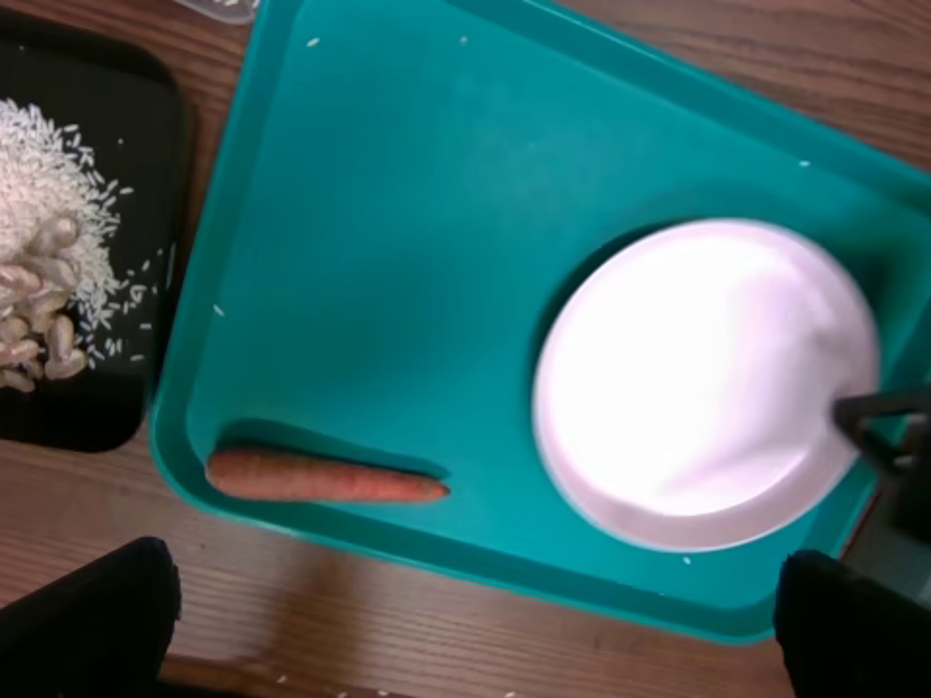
Suppose a robot drags the carrot a little to the right. Relative to the image, is that away from the centre or toward the centre? Toward the centre
If the carrot were slid straight up to the top edge of the photo, would it still be in the right half? No
